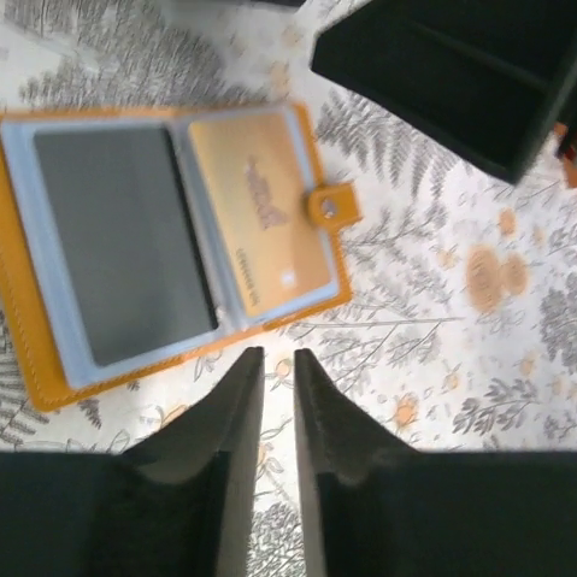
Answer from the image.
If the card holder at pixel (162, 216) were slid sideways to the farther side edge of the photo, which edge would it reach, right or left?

right

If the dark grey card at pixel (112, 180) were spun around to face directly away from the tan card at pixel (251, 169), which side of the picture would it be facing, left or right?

left

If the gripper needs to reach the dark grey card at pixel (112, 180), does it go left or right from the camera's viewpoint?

left

